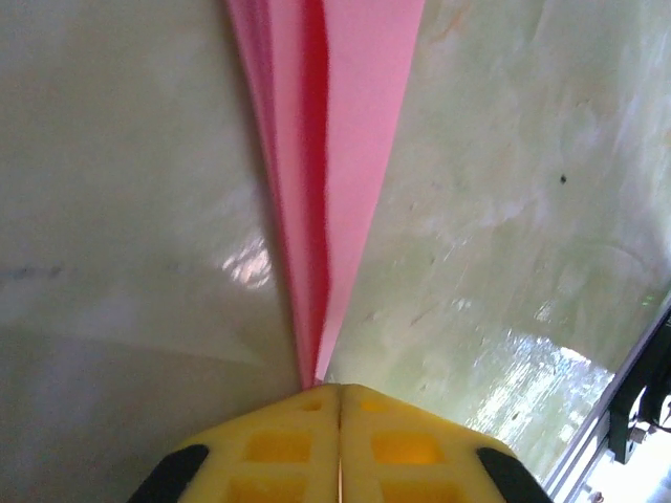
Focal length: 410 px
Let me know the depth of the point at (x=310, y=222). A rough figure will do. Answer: 7 cm.
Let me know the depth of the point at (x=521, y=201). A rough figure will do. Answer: 12 cm.
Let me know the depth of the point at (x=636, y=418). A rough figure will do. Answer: 28 cm.
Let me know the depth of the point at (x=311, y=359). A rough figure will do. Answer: 8 cm.
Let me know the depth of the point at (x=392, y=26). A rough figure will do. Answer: 8 cm.
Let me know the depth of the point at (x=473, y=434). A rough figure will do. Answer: 7 cm.
